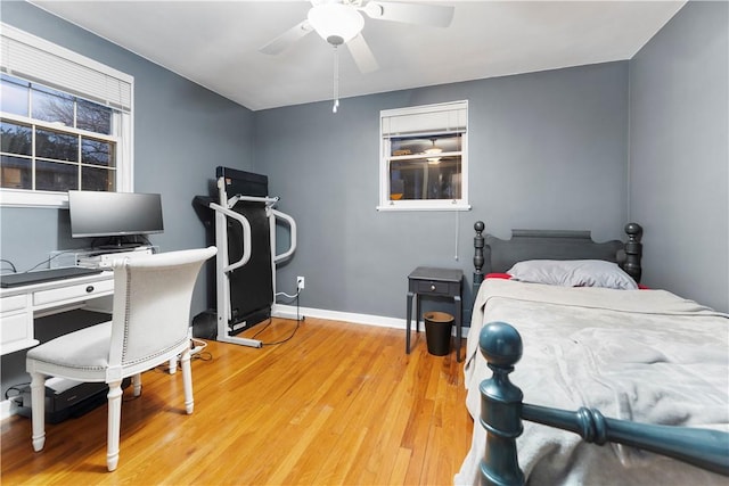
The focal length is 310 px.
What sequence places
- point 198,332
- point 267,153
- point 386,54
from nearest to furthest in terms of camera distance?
point 386,54, point 198,332, point 267,153

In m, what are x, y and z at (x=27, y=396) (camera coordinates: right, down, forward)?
(-1.92, 0.88, 1.76)

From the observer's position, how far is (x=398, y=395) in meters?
2.03

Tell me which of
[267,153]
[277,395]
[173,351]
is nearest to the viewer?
[173,351]

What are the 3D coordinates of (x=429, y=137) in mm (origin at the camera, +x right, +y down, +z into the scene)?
(675, -1092, 3182)

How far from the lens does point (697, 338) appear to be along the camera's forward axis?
1.18 meters

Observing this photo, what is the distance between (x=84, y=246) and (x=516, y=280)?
318 centimetres

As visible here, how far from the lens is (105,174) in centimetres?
240

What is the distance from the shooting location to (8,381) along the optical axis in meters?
1.83

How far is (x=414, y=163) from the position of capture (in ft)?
10.6

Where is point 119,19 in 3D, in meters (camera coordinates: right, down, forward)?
(-1.67, -1.52, 2.10)

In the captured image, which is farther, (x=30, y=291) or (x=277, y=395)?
(x=277, y=395)

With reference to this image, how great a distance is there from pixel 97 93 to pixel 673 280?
423cm

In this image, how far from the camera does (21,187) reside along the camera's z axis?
1902 mm

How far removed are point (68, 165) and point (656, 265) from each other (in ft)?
14.0

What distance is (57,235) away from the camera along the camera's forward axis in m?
2.04

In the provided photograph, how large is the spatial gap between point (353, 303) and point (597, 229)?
2415mm

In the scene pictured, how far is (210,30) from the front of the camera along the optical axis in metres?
2.22

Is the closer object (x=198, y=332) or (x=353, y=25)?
(x=353, y=25)

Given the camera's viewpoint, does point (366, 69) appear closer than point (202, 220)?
Yes

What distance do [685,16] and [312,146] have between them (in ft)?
10.1

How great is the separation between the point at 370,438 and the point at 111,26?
3.18 meters

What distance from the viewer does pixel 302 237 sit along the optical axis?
3.65 m
